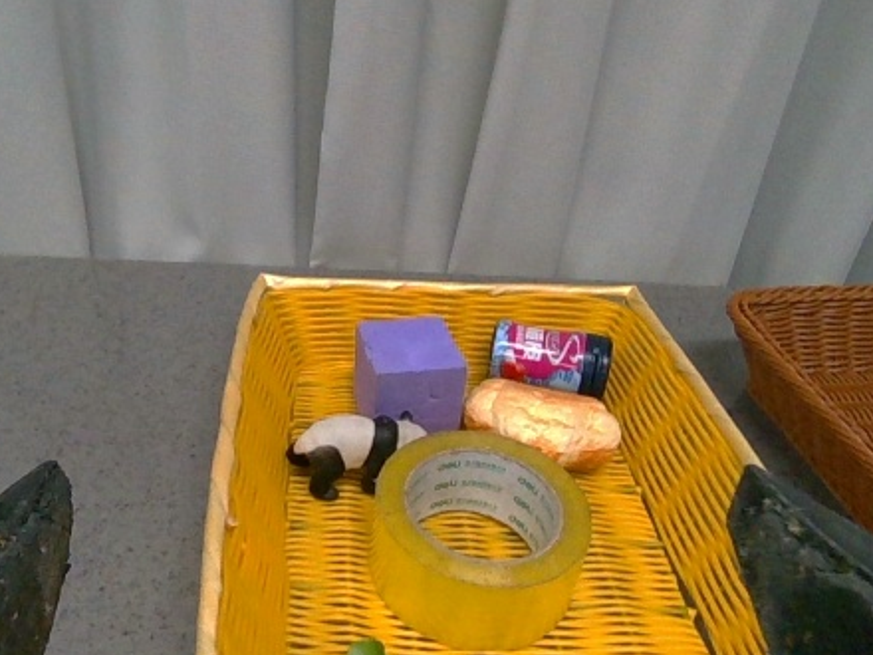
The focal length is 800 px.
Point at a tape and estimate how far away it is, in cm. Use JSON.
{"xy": [473, 602], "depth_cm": 37.1}
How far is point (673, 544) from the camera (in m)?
0.448
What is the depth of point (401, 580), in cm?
39.1
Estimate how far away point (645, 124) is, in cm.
65.1
